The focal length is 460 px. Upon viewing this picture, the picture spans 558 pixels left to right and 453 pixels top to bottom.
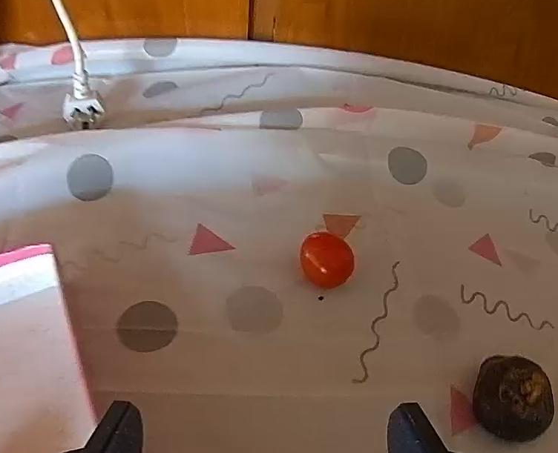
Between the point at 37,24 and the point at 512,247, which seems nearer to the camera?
the point at 512,247

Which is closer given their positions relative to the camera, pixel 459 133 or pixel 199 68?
pixel 459 133

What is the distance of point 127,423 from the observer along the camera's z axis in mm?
96

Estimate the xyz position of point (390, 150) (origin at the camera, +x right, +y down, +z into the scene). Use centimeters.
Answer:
(8.3, -5.8, 33.1)

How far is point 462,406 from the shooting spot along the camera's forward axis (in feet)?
0.677

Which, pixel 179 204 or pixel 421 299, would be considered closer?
pixel 421 299

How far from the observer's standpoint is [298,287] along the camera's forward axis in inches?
9.82

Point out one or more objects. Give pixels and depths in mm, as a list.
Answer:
- dark brown fruit [515,397]: 189 mm

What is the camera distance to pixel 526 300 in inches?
10.41

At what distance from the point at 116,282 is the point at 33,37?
0.322m

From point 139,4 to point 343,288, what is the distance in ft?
1.073

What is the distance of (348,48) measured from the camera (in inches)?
16.67

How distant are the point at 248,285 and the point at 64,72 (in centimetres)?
29.7

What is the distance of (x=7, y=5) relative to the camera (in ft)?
1.186

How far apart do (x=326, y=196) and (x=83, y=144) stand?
165 mm

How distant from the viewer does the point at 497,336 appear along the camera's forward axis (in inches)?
9.53

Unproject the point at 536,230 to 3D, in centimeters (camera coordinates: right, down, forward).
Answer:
(20.1, -0.3, 31.6)

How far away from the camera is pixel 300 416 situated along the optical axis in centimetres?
19.5
